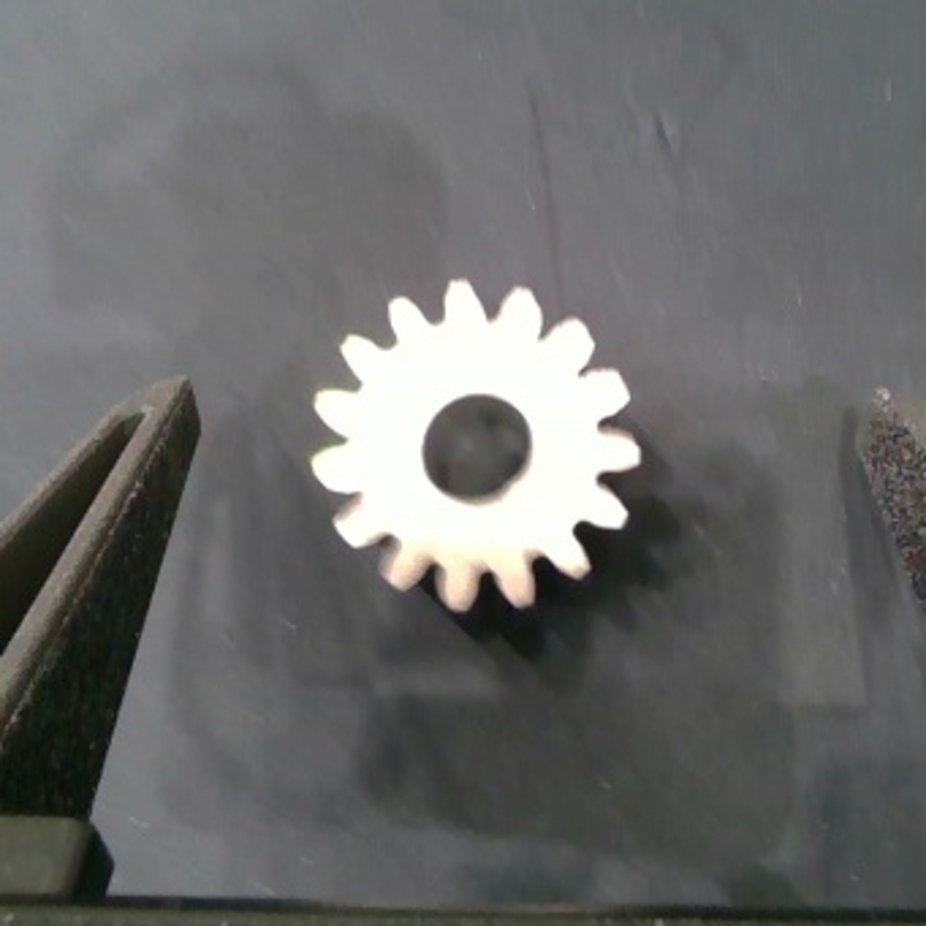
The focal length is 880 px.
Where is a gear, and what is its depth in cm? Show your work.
Position in the image: (465, 357)
Endpoints: (355, 547), (590, 354)
Span in pixels = √((590 − 355)² + (547 − 354)²) = 304 px
Actual span ≈ 4.0 cm
Depth = focal length × actual span ÷ span in pixels = 880 × 4.0 ÷ 304 = 11.6 cm
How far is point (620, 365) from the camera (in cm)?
14.1
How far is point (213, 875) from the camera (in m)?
0.14
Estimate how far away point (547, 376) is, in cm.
11.6
